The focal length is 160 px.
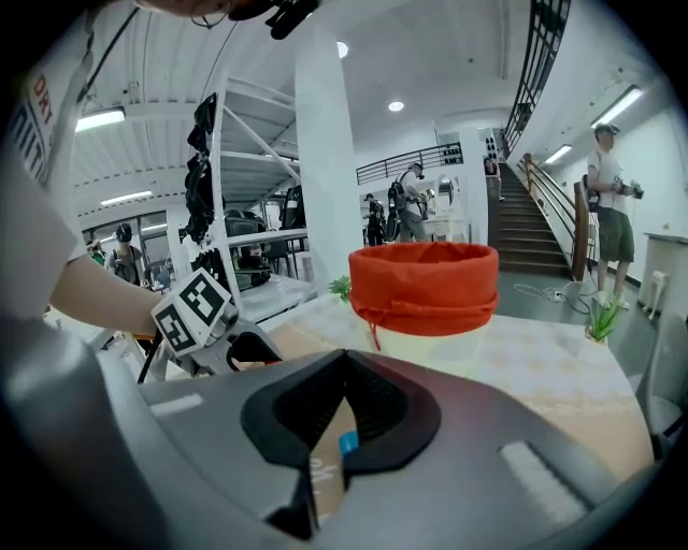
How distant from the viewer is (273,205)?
5.547 metres

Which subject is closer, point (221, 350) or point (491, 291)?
point (491, 291)

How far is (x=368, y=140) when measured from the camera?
5.341m

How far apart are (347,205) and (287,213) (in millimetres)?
383

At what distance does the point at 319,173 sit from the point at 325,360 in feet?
2.877

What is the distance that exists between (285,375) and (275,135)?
1620 mm

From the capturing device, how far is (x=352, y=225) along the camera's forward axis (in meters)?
0.900

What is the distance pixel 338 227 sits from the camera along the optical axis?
0.832 metres

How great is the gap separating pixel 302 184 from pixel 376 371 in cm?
96.1

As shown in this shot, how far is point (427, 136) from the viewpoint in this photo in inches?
181.27

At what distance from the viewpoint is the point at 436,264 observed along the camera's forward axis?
0.384ft

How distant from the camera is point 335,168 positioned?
0.771 metres

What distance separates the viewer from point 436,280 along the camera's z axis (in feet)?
0.378

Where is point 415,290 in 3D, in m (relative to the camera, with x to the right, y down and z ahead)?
(0.053, 0.016, 0.121)

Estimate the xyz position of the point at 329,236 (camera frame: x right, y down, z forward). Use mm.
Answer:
(-95, -175, 832)

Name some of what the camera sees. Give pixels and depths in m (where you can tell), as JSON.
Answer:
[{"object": "red-rimmed bucket", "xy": [425, 285], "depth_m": 0.118}, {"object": "blue cylinder", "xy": [347, 444]}]

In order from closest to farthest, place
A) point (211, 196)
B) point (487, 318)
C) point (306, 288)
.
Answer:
1. point (487, 318)
2. point (211, 196)
3. point (306, 288)
